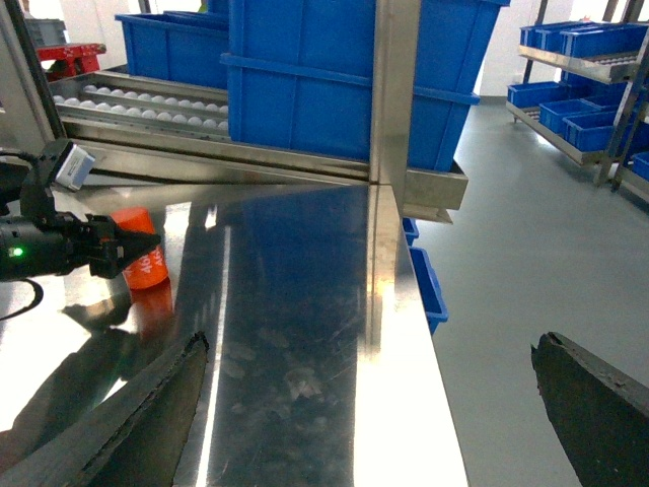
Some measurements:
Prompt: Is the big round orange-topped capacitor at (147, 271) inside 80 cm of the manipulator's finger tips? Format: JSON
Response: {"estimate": true}

